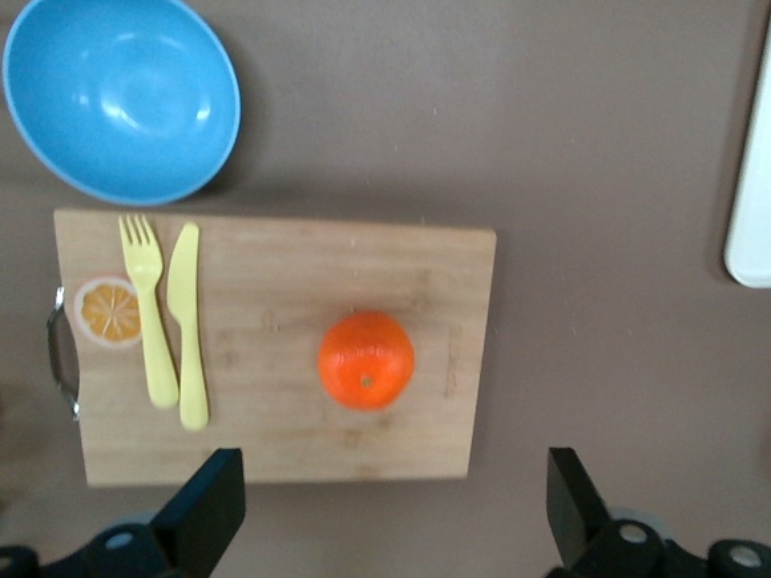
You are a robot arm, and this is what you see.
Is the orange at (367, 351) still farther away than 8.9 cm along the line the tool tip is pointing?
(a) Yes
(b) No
a
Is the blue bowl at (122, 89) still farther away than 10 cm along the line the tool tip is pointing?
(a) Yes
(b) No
a
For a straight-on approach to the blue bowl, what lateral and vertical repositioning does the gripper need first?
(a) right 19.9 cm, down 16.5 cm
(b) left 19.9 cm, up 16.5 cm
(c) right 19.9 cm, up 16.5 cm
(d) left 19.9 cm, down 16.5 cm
b
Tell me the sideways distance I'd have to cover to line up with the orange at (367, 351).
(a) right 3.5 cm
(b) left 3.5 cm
b
